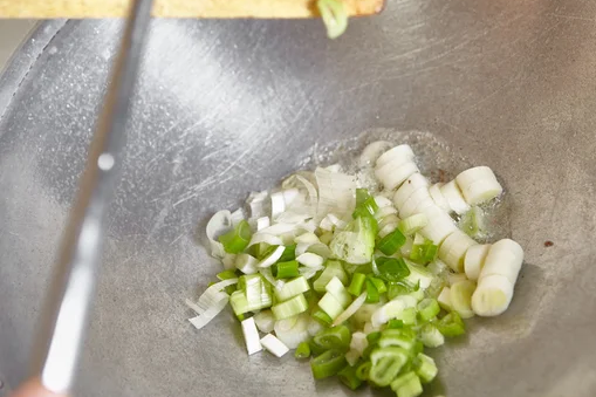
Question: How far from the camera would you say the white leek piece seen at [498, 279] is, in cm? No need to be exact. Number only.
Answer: 58

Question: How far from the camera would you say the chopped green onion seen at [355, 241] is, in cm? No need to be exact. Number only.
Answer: 61

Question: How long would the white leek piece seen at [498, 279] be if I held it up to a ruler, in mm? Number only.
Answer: 39

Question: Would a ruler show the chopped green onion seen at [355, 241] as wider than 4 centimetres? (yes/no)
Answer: No.

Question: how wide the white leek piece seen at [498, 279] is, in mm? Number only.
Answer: 18

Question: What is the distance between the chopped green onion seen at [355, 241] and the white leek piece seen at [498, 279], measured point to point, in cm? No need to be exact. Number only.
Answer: 8

